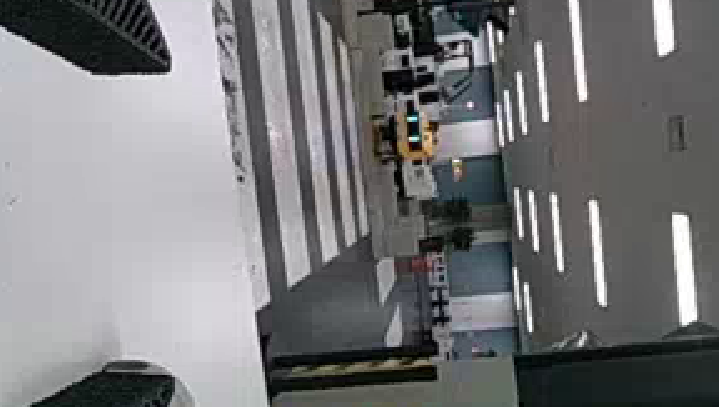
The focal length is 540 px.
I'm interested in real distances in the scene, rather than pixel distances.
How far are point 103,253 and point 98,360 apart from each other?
8.5 centimetres

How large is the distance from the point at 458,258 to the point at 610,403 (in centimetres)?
1146.7

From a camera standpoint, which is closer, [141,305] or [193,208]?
[141,305]

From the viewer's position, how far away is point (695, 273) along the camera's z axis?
3735 millimetres

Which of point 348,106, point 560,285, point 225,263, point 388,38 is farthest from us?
point 560,285

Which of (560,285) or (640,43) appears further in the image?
(560,285)

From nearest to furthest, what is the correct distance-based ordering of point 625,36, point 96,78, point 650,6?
point 96,78, point 650,6, point 625,36

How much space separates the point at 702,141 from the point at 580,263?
12.024ft

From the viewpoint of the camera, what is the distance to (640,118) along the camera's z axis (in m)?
4.529

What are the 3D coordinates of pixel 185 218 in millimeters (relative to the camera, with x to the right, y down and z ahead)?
(-187, 16, 588)

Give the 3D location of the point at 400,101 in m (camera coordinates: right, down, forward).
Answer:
(0.690, -1.703, 9.094)

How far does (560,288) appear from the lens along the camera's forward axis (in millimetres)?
8130

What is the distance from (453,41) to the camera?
11074mm

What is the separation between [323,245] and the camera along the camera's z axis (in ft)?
13.733

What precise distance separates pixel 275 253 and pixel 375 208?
380.3cm

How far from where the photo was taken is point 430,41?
385.20 inches

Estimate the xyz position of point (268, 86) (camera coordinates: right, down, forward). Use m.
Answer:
(-0.557, -0.718, 3.359)

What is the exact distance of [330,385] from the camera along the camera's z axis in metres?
2.373

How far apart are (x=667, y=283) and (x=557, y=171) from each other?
3822mm

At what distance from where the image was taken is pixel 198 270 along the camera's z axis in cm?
59.9

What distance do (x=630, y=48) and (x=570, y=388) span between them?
13.024 feet

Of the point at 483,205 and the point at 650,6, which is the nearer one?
the point at 650,6

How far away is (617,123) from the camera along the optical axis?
511.9 cm
